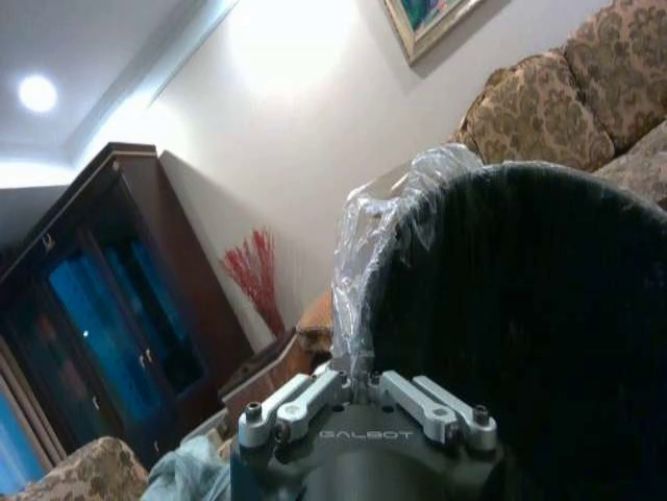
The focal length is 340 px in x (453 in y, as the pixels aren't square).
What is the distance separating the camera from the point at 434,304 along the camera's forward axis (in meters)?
0.232

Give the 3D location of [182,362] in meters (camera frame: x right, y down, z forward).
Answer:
(-1.070, 0.571, 2.341)

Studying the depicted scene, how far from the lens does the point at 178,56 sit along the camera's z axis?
243.1cm

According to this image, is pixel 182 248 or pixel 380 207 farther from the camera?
pixel 182 248

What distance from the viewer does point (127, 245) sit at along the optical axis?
2290 mm

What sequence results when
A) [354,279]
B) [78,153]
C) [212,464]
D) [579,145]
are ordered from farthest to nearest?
1. [78,153]
2. [579,145]
3. [212,464]
4. [354,279]

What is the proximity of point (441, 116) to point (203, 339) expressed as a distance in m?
1.921

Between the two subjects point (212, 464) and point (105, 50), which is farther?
point (105, 50)

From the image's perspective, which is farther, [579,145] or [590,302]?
[579,145]

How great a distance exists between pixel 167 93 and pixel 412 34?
1.775m

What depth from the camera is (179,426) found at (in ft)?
7.901

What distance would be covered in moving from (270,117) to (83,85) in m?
1.305

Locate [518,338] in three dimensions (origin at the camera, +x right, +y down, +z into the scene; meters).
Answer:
(0.135, 0.048, 0.252)

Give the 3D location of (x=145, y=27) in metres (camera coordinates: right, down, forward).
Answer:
(-1.315, -1.153, 2.313)

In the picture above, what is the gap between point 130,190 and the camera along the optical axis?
221.3cm

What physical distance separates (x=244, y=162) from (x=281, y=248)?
54.2 cm

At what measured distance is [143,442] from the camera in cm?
249.4

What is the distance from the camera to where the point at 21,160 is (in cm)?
241.1

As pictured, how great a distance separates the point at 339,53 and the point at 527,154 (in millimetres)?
1248

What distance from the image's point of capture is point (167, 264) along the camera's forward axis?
7.396ft

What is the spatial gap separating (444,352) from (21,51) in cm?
267.2

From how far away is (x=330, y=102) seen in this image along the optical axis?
90.40 inches

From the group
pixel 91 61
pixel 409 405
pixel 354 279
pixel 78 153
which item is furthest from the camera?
pixel 78 153
